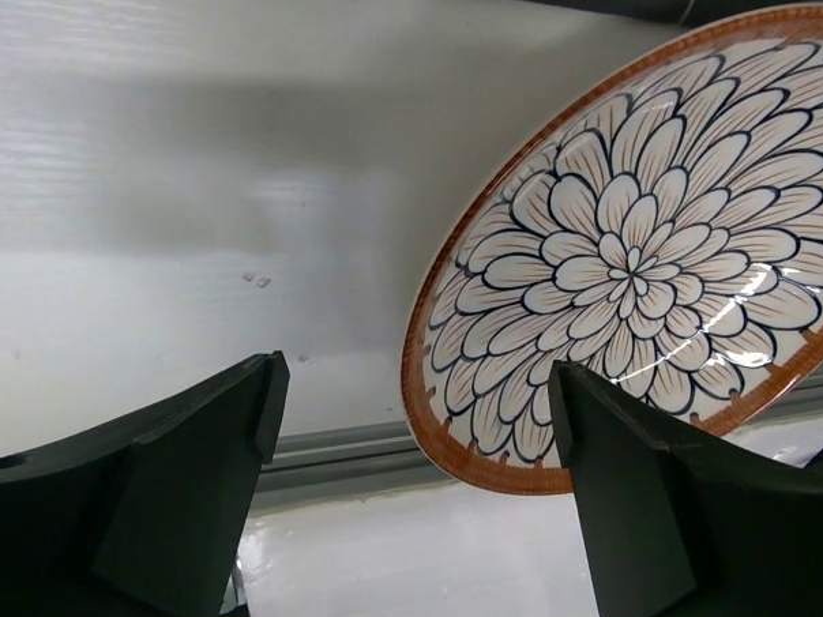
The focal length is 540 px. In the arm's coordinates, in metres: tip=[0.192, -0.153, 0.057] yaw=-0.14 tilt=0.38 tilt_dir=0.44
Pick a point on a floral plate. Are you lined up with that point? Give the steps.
Floral plate: pixel (671, 243)
Going straight down, the gripper lands at: (401, 339)
Gap right in the picture ≈ 0.117 m
Gap up in the picture ≈ -0.004 m
Picture right, in the arm's axes = (cos(yaw), sin(yaw)) = (cos(-0.14), sin(-0.14)) = (0.990, -0.140)
Picture up, in the arm's axes = (-sin(yaw), cos(yaw)) = (0.140, 0.990)
Move = gap right · picture right + gap up · picture up = 0.117 · (0.990, -0.140) + (-0.004) · (0.140, 0.990) = (0.115, -0.020) m
New position = tip + move = (0.192, -0.153) + (0.115, -0.020) = (0.307, -0.173) m
Distance to move = √(0.115² + (-0.020)²) = 0.117 m
Lined up (within 0.02 m)? 0.117 ≥ 0.02, so no
